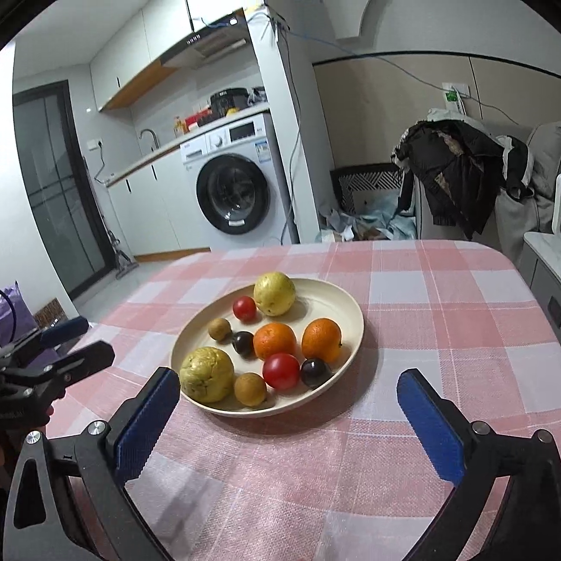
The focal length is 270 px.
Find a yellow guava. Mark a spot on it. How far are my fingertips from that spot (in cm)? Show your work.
Where the fingertips would meet: at (291, 371), depth ≈ 12.9 cm
Yellow guava: at (274, 293), depth ≈ 28.1 cm
Forward = object depth - fingertip depth = 28.1 - 12.9 = 15.2 cm
Right of the fingertips ≈ -1.6 cm
Down from the fingertips ≈ -4.2 cm
Total distance = sqrt(forward^2 + right^2 + down^2) = sqrt(15.2^2 + (-1.6)^2 + (-4.2)^2) = 15.9 cm
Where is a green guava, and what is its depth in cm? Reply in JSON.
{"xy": [207, 373], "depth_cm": 19.2}
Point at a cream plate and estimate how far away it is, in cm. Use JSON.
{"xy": [348, 298], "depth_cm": 26.6}
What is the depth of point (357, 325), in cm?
23.7
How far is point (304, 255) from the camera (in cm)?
44.3
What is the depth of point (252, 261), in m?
0.47
